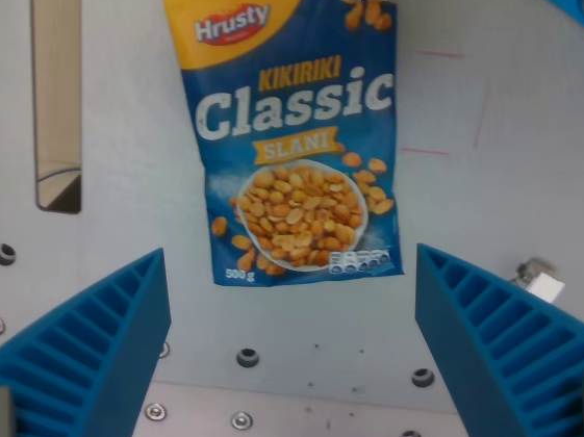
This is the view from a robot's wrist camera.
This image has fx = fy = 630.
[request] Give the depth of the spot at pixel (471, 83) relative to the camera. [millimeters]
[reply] 419
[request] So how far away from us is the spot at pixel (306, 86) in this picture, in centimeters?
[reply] 38
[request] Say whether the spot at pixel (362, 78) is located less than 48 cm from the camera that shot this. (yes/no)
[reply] Yes.
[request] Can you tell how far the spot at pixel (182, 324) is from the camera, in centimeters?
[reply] 49
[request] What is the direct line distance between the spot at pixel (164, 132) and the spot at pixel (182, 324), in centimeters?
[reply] 15
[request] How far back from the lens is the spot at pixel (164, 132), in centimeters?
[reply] 43
